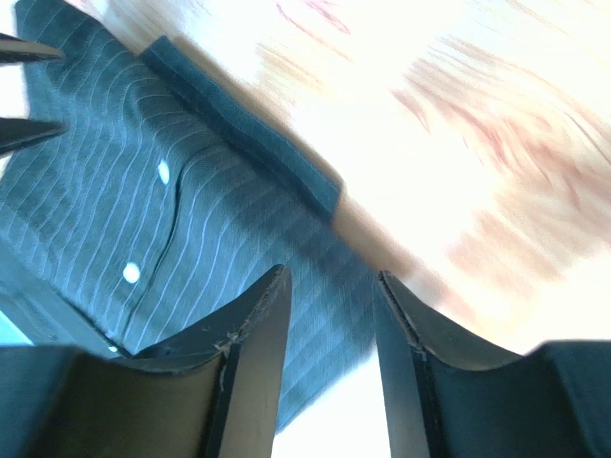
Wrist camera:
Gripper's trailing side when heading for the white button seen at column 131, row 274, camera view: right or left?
Right.
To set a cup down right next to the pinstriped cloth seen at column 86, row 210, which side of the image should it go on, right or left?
Left.
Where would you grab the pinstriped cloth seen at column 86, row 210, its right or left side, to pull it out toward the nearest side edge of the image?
Left.
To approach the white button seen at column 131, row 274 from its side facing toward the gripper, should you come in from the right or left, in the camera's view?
Right.
